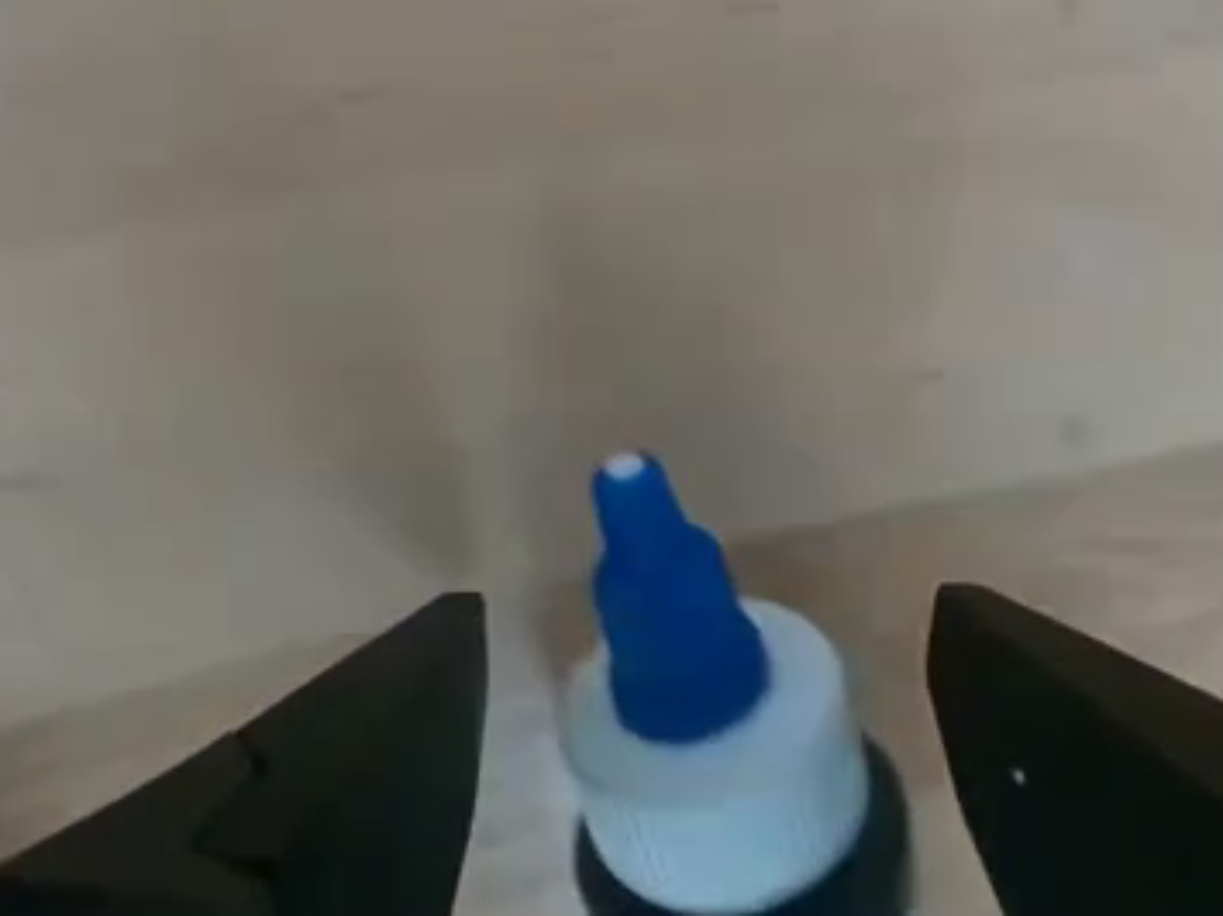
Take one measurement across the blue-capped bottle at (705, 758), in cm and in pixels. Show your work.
Physical span ≈ 2.4 cm
Endpoints: (574, 774), (862, 739)
Span in pixels = sqrt((862 - 574)^2 + (774 - 739)^2) = 290 px
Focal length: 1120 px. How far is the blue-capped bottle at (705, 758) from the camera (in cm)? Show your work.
Depth = focal length * physical span / span in pixels = 1120 * 2.4 / 290 = 9.3 cm
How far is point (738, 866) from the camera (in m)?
0.09
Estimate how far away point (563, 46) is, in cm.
8.6
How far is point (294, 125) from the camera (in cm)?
8.6
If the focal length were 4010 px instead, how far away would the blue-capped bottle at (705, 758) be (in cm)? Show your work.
Depth = focal length * physical span / span in pixels = 4010 * 2.4 / 290 = 33.2 cm
